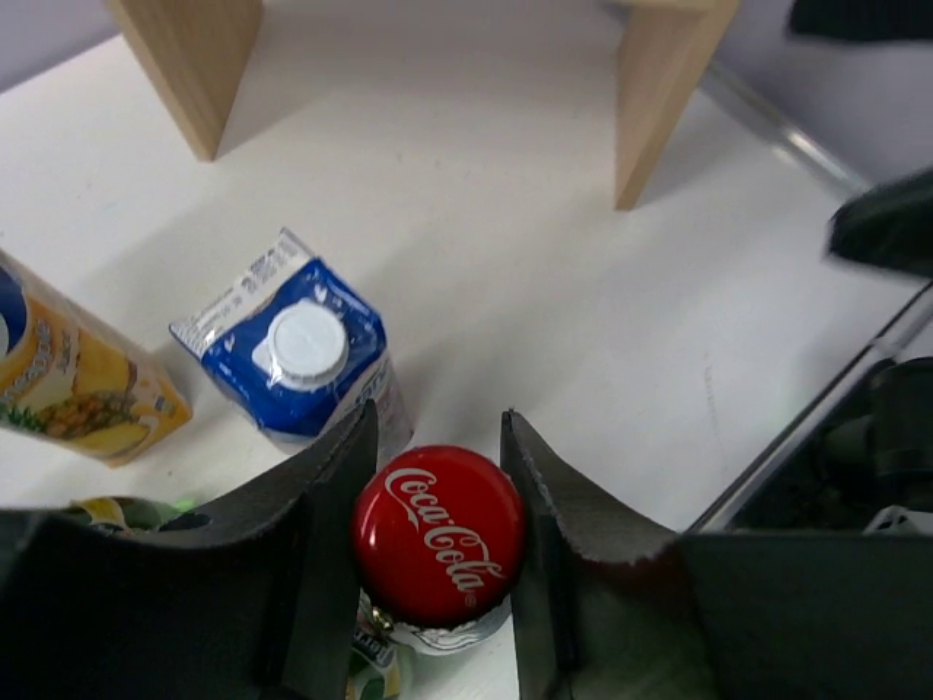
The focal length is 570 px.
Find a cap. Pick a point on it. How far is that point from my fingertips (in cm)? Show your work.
Where the fingertips would meet: at (441, 421), depth ≈ 14.9 cm
Cap: at (439, 518), depth ≈ 8.1 cm
Ahead = object depth − fingertip depth = 8.1 − 14.9 = -6.8 cm
Right of the fingertips ≈ 0.2 cm
Down from the fingertips ≈ 0.6 cm
Distance = √(ahead² + right² + down²) = √((-6.8)² + 0.2² + 0.6²) = 6.8 cm
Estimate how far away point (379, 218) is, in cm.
50.9
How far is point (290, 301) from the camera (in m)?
0.224
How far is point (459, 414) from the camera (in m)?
0.449
